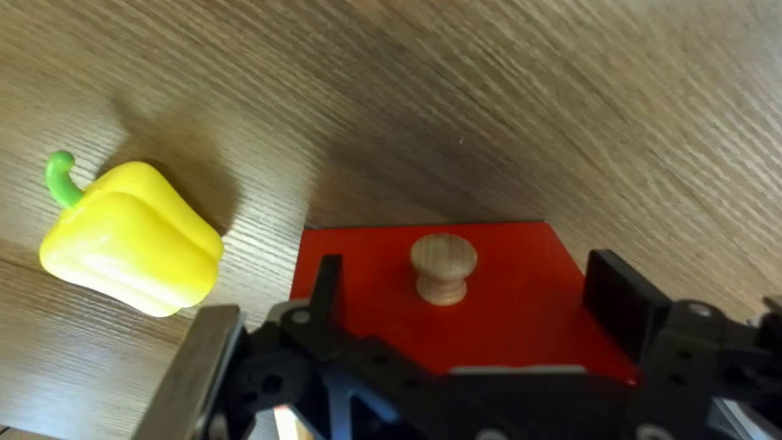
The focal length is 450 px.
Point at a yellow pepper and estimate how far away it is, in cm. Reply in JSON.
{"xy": [131, 241], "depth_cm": 16.5}
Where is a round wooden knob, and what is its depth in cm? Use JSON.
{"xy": [443, 259], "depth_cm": 16.2}
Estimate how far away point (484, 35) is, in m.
0.163
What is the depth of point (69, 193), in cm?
16.3
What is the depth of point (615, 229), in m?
0.222
